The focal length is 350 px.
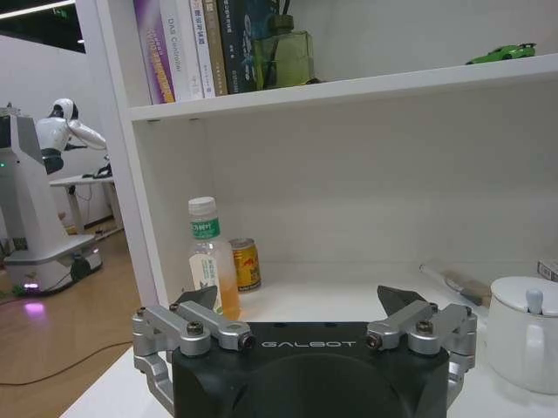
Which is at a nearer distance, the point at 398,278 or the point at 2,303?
the point at 398,278

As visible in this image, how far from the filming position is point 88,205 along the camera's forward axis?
410.5 cm

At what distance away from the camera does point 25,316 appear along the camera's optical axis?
2210mm

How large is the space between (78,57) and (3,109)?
2.220m

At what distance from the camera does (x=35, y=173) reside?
2372 mm

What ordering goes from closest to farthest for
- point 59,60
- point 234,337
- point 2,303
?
point 234,337 < point 2,303 < point 59,60

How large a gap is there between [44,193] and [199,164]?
2326 mm

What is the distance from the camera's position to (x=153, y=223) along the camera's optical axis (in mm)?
541

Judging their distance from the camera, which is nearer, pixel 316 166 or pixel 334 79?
pixel 334 79

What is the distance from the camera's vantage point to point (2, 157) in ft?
7.360

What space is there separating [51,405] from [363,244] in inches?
60.12

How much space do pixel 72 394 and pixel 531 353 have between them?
173.7 cm

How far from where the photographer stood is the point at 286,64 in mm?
536

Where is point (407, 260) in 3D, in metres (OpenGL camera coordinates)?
(0.259, -0.096, -0.698)

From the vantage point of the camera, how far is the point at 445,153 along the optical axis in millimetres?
627

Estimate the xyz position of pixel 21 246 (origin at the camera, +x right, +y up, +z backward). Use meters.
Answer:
(-1.842, -0.228, -2.416)

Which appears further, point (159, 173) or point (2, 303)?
point (2, 303)

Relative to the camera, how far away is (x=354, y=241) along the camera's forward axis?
71.5cm

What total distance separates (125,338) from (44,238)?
3.716 ft

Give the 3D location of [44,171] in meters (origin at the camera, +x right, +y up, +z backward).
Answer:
(-1.702, 0.304, -2.456)

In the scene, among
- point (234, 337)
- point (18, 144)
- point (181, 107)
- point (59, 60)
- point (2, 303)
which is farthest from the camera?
point (59, 60)

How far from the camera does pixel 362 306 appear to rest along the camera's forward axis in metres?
0.560

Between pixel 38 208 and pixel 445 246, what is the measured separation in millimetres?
2648
